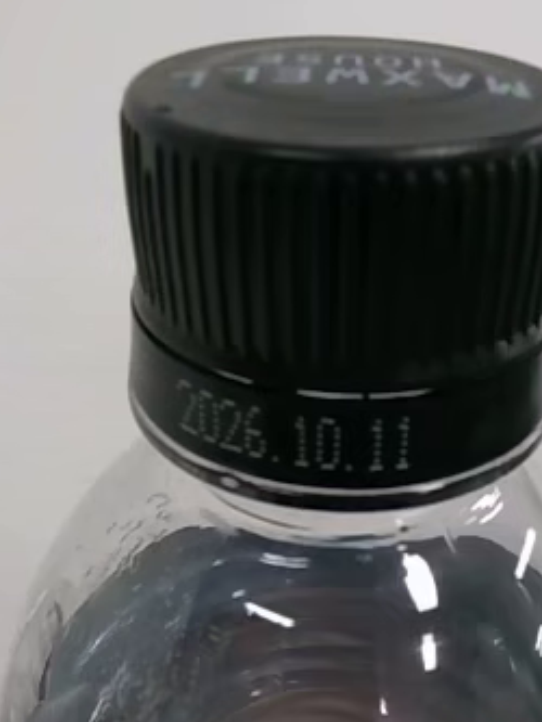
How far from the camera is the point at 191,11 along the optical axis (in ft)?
1.201

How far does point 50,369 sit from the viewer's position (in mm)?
336

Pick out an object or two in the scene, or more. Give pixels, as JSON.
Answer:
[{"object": "bottle", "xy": [341, 658]}]

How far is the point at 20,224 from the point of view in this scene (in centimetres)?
33.9

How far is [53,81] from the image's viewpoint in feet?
1.139

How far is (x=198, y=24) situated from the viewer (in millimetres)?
366
